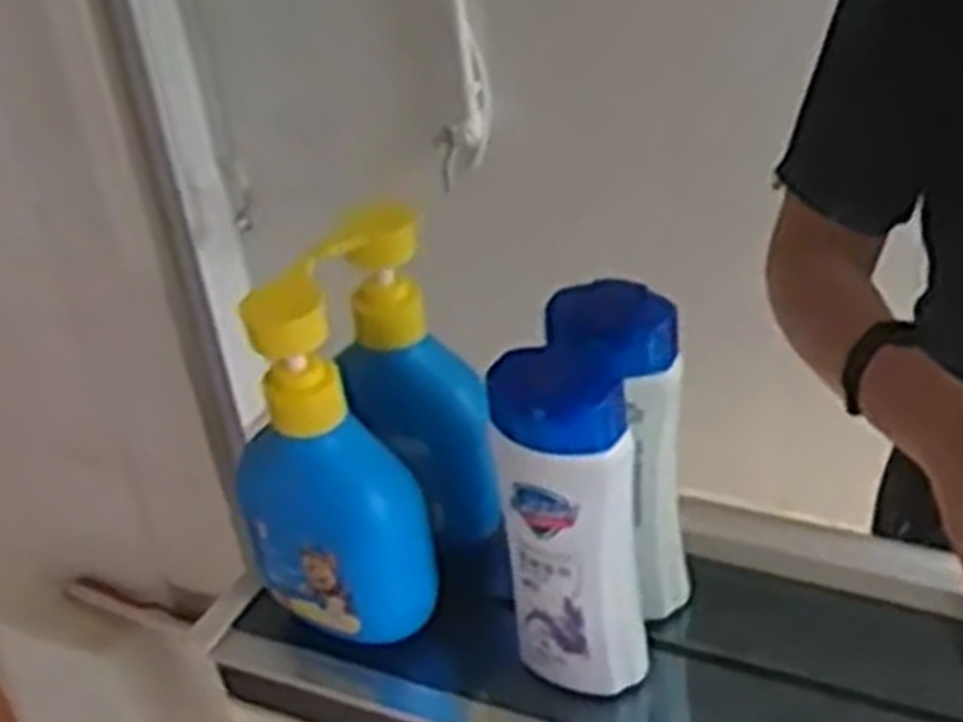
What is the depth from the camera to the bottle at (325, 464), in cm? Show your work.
Edge pixels: (243, 300), (410, 638)
Physical size parallel to the image plane ≈ 15.9 cm
Size in pixels = sqrt((410 - 243)^2 + (638 - 300)^2) = 377 px
Focal length ≈ 1410 px
Depth = focal length * physical size / size in pixels = 1410 * 15.9 / 377 = 59.5 cm
